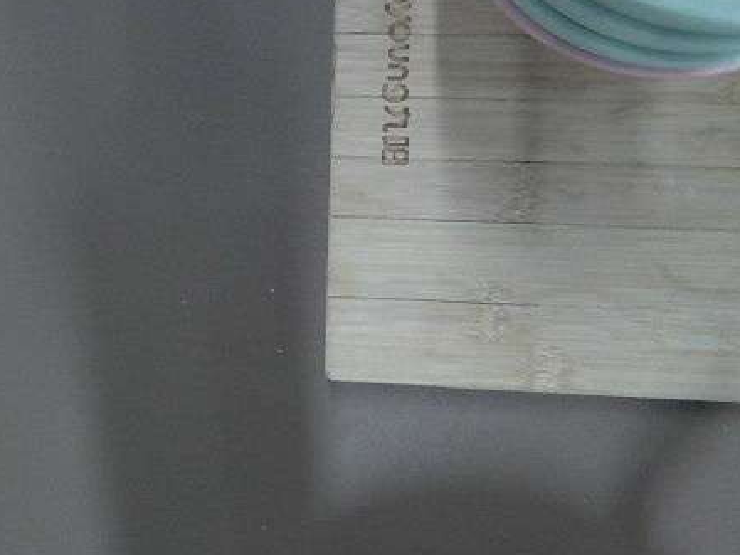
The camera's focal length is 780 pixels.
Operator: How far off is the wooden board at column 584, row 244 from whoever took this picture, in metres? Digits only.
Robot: 0.29
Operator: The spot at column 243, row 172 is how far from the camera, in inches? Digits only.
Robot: 12
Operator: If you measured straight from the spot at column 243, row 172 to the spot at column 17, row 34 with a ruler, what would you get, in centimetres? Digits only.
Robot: 11
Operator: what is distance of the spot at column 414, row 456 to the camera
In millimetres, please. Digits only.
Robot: 320
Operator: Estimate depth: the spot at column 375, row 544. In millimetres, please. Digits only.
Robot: 326
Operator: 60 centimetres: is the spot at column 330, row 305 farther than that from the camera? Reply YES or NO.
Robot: NO
